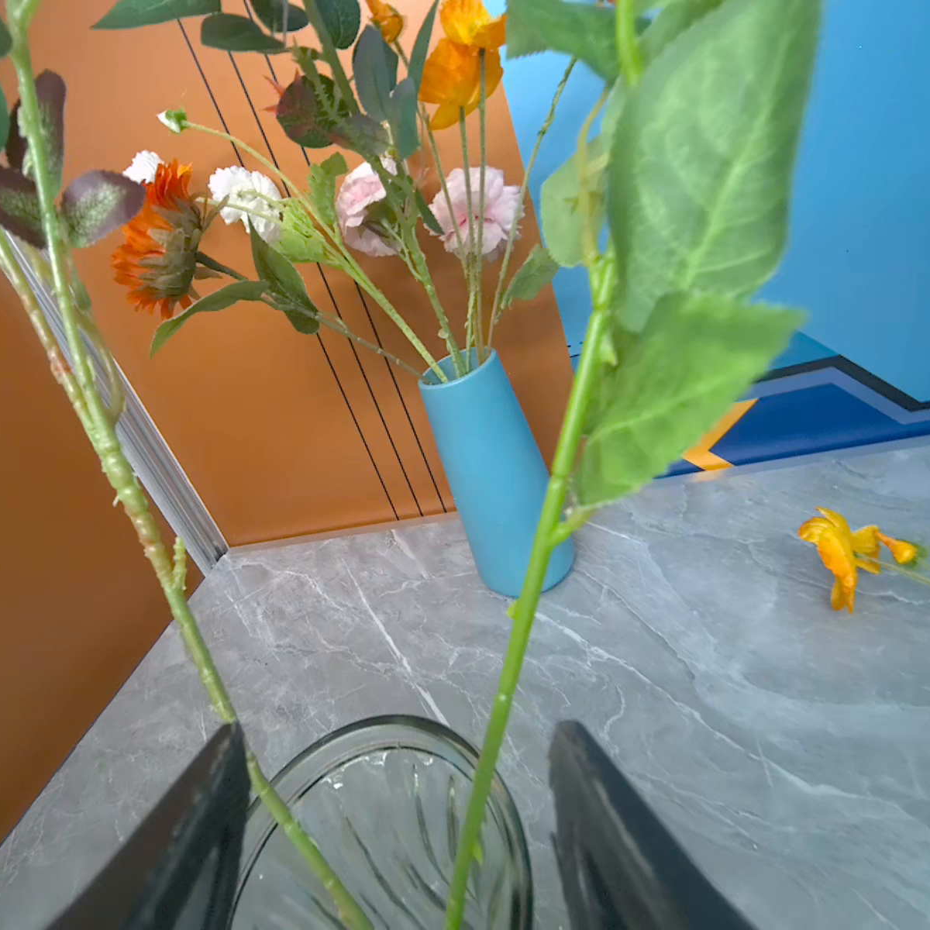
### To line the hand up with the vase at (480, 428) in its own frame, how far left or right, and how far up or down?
0.073 meters right, 0.093 meters down

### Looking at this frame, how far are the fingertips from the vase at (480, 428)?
0.352 meters

